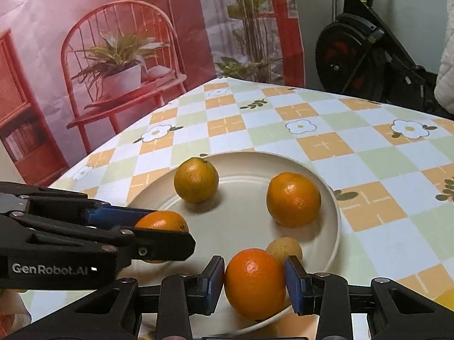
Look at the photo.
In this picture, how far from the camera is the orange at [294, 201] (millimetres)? 203
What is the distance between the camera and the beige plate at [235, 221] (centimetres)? 24.5
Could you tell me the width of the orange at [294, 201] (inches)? 1.7
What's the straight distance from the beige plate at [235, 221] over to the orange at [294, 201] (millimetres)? 66
